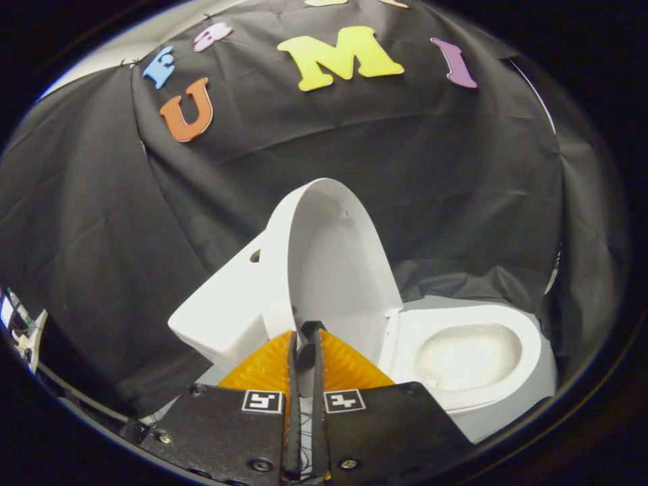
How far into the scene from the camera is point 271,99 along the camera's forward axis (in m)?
0.683

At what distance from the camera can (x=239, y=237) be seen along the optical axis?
1074 mm

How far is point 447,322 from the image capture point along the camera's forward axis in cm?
43.1

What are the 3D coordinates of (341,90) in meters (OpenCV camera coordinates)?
(0.084, -0.674, 0.634)

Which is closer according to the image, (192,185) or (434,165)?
(434,165)

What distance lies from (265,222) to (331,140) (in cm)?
53.0

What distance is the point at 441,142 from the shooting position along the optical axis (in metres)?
0.692

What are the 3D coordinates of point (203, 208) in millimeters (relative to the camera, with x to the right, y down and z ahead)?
(-631, -215, 1009)

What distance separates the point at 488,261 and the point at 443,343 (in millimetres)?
747

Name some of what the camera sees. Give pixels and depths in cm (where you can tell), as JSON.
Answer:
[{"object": "toilet lid", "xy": [336, 264]}, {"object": "pale strip", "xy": [167, 33]}, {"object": "tank", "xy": [228, 304], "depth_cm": 21.4}]

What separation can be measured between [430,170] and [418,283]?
69.9 centimetres

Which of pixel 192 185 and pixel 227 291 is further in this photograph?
pixel 192 185

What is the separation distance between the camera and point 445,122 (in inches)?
24.92

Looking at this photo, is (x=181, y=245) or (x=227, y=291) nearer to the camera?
(x=227, y=291)

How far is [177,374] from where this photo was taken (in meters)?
0.889

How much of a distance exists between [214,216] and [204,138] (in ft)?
1.539

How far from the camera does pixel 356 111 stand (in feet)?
2.250

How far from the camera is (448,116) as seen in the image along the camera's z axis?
2.008 ft
